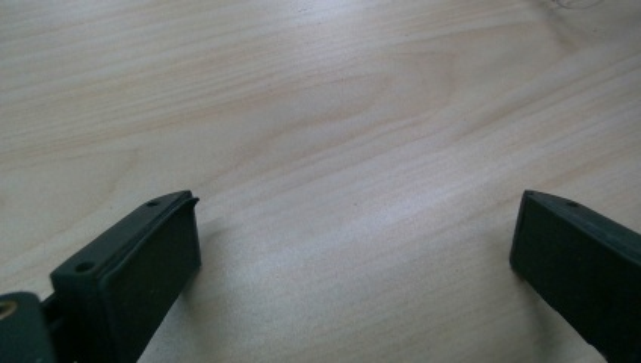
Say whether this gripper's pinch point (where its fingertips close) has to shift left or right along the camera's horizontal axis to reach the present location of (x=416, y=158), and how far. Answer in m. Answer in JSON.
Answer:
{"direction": "right", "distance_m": 0.023}

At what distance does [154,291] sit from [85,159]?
0.241ft

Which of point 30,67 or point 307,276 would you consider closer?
point 307,276

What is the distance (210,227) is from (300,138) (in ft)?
0.140

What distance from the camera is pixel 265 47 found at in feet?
0.449

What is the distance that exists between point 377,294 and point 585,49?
5.33 inches

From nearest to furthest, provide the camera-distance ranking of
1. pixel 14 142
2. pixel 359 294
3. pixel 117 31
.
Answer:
pixel 359 294, pixel 14 142, pixel 117 31

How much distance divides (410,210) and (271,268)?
4.7cm

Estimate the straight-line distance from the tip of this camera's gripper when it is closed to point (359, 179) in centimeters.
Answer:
1.0

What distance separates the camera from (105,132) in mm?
119

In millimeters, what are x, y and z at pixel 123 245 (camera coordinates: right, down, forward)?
(-37, 12, 62)

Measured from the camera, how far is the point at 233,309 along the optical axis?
3.64 inches

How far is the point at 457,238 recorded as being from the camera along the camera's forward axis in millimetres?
100

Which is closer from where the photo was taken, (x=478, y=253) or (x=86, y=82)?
(x=478, y=253)

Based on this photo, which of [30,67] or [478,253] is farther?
[30,67]

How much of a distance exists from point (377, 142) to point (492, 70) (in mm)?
59

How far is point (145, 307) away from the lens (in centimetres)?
6.5

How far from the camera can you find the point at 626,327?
5.9 centimetres

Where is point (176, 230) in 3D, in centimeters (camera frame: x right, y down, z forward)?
(-3.4, 1.1, 7.6)

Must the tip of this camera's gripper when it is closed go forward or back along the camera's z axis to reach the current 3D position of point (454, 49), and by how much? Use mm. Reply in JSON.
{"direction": "forward", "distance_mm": 22}

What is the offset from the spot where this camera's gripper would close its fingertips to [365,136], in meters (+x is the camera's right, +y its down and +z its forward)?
(0.006, -0.023, 0.003)

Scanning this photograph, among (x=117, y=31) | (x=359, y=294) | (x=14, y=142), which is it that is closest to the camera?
(x=359, y=294)

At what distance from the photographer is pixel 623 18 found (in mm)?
144

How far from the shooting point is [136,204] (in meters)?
0.107

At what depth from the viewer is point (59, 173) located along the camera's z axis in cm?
11.2

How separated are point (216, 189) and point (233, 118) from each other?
29 millimetres

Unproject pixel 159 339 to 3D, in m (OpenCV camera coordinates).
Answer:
(-0.044, 0.043, 0.089)
